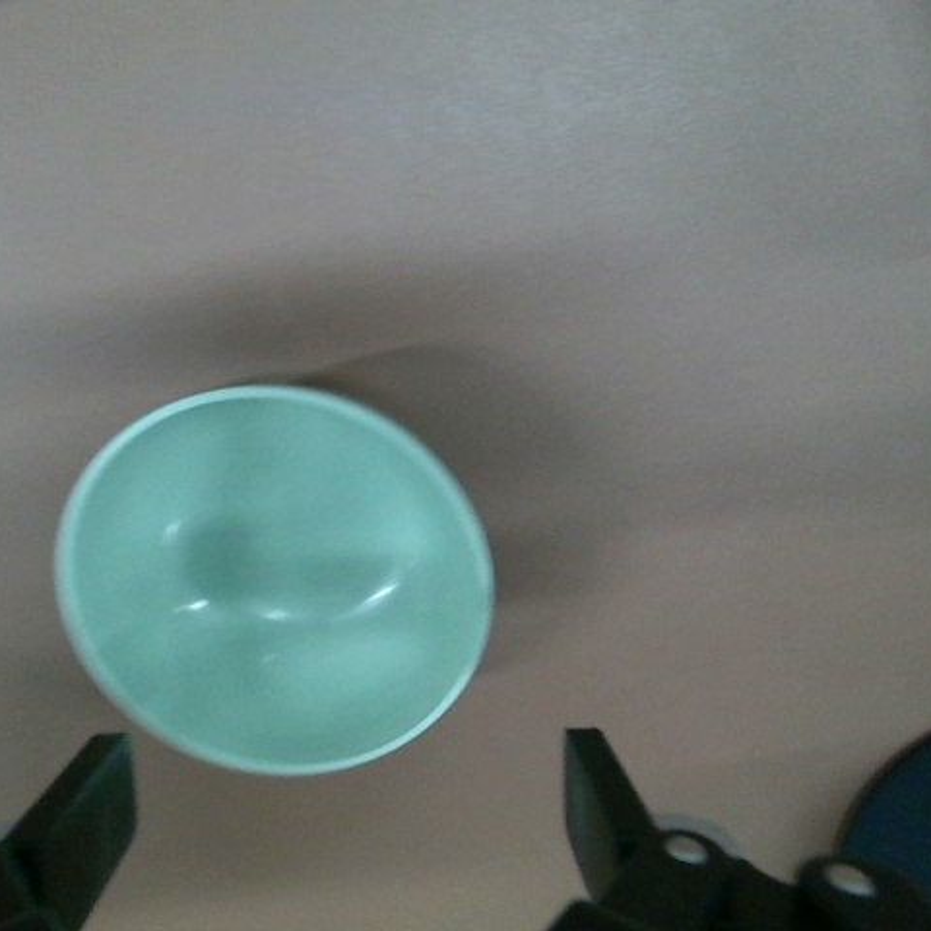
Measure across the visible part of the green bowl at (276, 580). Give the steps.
Physical size ~ 13.6 cm
Edge pixels: (273, 386), (273, 772)
Apparent size = 772 - 386 = 386 px
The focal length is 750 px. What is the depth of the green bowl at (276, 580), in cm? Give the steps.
Depth = focal length * physical size / apparent size = 750 * 13.6 / 386 = 26.4 cm
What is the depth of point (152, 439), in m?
0.25
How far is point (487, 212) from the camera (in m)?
0.24
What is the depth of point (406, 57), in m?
0.22
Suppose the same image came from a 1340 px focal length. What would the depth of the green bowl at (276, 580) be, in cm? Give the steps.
Depth = focal length * physical size / apparent size = 1340 * 13.6 / 386 = 47.2 cm
